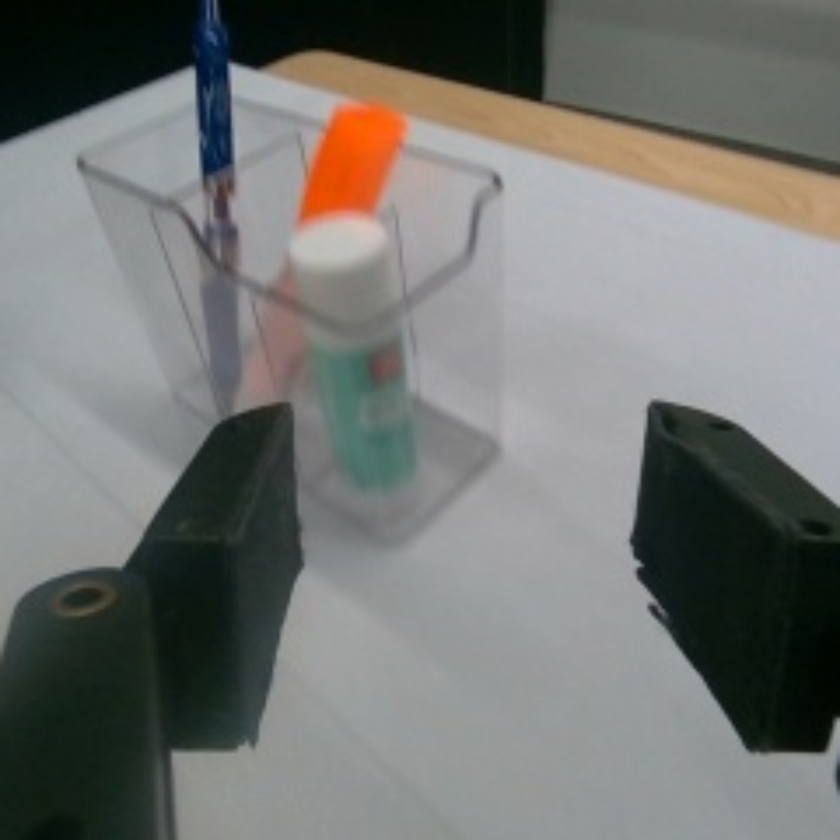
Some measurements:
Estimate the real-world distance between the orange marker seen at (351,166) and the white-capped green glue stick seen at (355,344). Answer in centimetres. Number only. 6.1
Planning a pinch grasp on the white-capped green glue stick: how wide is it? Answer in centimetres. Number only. 2.3
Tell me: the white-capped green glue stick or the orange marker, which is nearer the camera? white-capped green glue stick
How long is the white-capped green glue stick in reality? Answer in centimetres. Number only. 8.1
